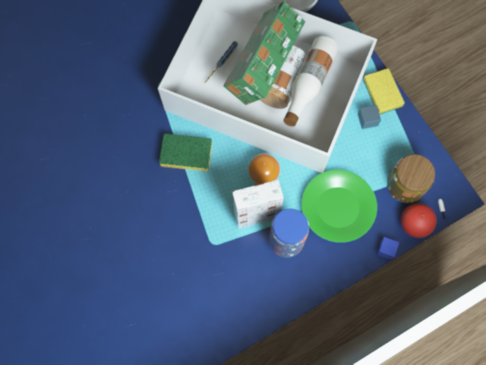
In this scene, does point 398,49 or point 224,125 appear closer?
point 224,125

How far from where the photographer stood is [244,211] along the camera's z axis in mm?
1297

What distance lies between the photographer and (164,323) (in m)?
1.375

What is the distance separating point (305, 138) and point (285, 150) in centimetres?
8.4

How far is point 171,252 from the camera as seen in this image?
141.9cm

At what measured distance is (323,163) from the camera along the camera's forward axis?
4.614 ft

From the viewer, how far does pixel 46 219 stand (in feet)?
4.737

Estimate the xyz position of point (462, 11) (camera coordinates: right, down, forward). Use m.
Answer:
(0.807, -0.628, 2.356)

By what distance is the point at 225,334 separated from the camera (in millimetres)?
1367

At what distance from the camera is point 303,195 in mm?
1431

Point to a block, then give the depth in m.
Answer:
(369,116), 1.463 m

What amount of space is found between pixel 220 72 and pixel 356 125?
1.140 feet

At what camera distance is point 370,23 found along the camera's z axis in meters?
2.346

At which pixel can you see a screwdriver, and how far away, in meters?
(224, 57), 1.536 meters

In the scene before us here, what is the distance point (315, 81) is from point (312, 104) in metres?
0.114

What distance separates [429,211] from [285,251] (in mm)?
325

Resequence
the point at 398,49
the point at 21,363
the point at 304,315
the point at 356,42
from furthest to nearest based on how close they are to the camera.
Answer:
the point at 398,49
the point at 304,315
the point at 356,42
the point at 21,363

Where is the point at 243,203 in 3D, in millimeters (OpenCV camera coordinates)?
(1, 41, 1269)
